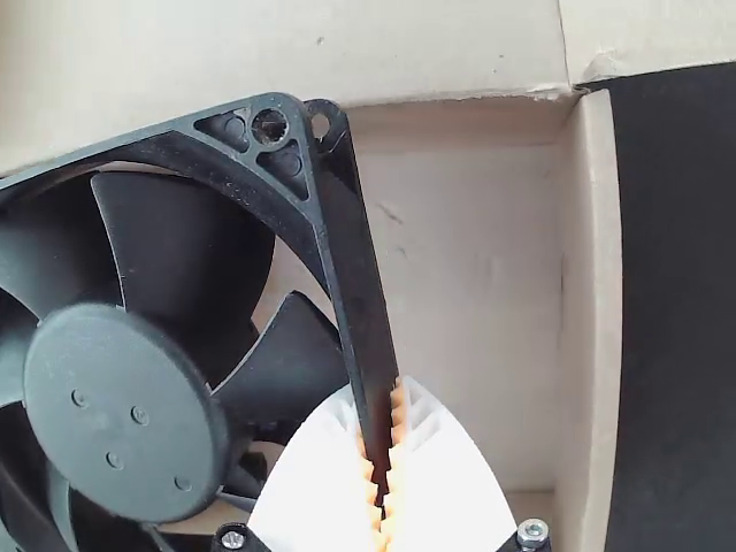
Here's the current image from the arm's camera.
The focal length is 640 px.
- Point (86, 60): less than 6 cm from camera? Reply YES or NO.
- NO.
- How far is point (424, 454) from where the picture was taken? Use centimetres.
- Maybe 11.8 cm.
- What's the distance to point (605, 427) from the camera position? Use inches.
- Its depth is about 5.0 in.
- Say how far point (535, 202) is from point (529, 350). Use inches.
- Around 2.0 in, point to point.
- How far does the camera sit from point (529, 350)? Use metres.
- Its depth is about 0.216 m.
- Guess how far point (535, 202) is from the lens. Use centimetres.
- The camera is 21.0 cm from point (535, 202).
